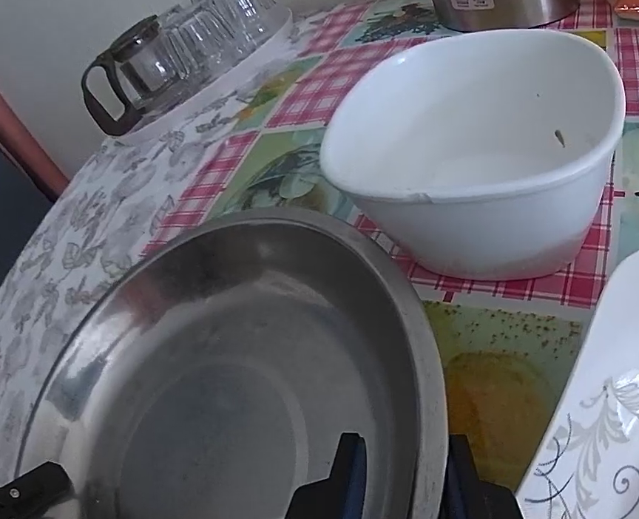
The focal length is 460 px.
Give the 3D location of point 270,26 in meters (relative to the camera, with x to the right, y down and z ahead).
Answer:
(-0.068, -0.280, 0.492)

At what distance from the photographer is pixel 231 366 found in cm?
20.3

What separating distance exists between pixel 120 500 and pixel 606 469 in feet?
0.700

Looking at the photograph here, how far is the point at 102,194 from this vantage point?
45.6 centimetres

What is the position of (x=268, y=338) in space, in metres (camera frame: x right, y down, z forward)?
(-0.023, 0.035, 0.199)

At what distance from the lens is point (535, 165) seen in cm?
19.6

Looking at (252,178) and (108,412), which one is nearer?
(108,412)

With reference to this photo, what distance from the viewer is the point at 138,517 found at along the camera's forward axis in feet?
0.585

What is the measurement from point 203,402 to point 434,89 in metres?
0.182

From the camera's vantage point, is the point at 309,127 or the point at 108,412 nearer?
the point at 108,412

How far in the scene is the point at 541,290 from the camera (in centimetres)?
15.8

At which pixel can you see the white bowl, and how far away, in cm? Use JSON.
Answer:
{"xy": [478, 162], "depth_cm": 21.3}

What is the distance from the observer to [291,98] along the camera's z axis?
358mm

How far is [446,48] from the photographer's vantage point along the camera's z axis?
188mm

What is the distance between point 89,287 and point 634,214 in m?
0.367

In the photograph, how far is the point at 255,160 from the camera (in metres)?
0.319

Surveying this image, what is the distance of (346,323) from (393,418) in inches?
1.81
